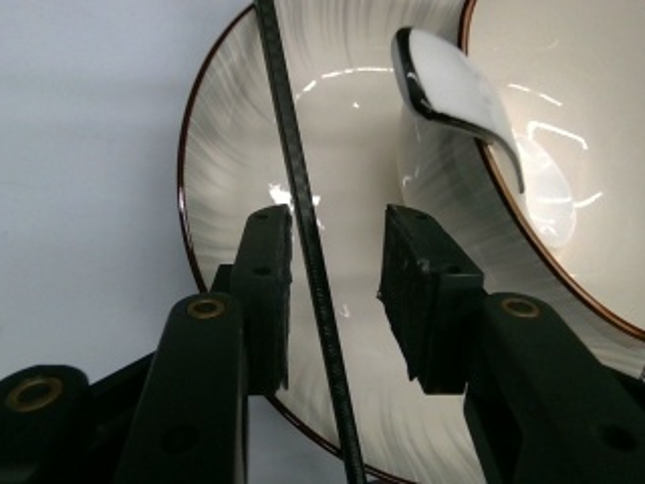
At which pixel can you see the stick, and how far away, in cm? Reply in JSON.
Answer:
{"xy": [311, 230], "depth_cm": 10.7}

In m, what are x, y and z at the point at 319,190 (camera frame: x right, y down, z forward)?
(-0.001, -0.018, 0.157)

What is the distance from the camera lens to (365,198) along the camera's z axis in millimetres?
162

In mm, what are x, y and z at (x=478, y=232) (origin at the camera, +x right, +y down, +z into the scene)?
(37, -2, 105)

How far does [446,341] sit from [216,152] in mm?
90

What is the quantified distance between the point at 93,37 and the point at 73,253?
0.256 ft

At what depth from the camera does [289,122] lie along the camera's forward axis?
12.5cm

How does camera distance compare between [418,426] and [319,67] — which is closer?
[418,426]

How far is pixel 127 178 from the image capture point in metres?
0.14

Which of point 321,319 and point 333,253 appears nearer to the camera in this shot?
point 321,319

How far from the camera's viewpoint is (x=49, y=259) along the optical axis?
126mm

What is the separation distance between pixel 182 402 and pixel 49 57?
0.465 ft

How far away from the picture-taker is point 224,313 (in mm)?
71

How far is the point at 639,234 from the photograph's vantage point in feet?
0.48

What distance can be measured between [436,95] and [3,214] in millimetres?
126

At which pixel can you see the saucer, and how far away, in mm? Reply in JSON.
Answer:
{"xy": [226, 202], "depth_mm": 136}

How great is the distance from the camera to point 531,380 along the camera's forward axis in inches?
2.14

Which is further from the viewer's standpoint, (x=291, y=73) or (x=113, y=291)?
(x=291, y=73)

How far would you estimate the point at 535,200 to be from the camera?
6.18 inches

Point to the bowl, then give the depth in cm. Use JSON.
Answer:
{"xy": [629, 164], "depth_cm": 15.3}
